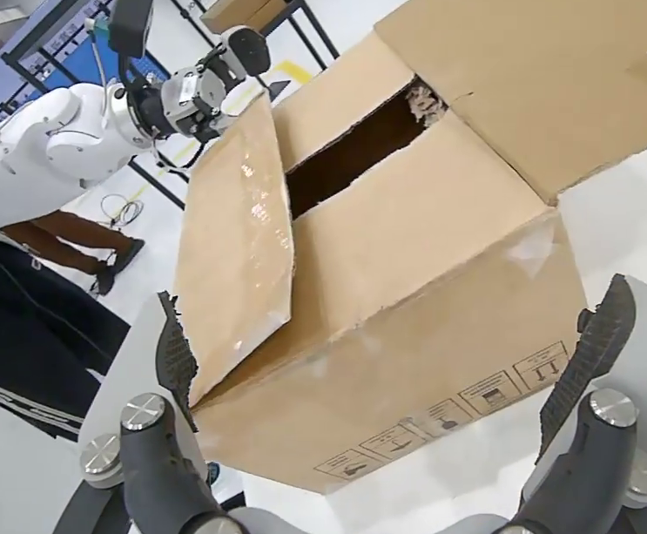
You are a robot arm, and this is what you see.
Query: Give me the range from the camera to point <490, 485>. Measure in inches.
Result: Approximately 10.4in.
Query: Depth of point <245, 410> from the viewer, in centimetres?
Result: About 24.3cm from the camera.
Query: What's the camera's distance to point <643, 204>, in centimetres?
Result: 29.0cm, roughly.
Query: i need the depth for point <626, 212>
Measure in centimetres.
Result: Maybe 29.6cm.
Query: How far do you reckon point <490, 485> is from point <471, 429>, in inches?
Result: It comes to 1.6in.
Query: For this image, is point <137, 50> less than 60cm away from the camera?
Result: yes
